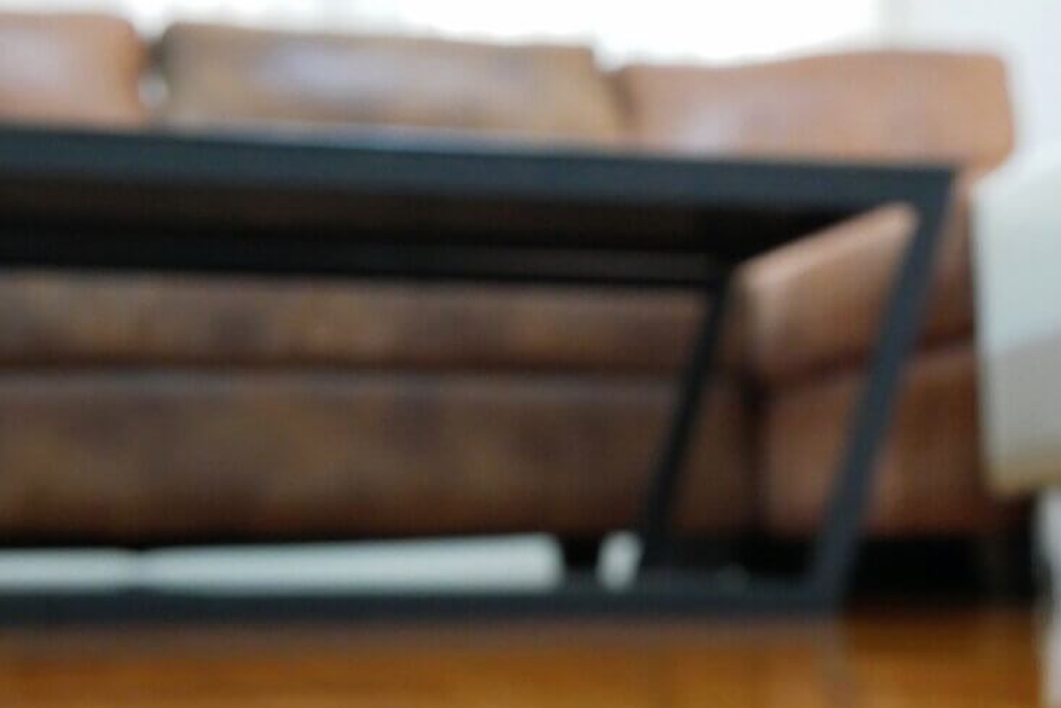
The sofa cushion located at (x=382, y=81) is how far from the camera (m)?
Answer:
about 4.44 metres
Compare point (x=1011, y=213) with point (x=382, y=10): which one is closer to the camera?
Answer:
point (x=1011, y=213)
Tell me the distance from the viewpoint to point (x=332, y=608). In m, please.
Answer:
about 3.19 metres
From the viewpoint of this shot, is point (x=345, y=84) under 3 metres away? (Y/N)
Answer:
N
Estimate, in the real 3D scene, the distance from the sofa cushion located at (x=382, y=81) to point (x=382, y=10). In m, please.
Answer:
about 1.61 metres
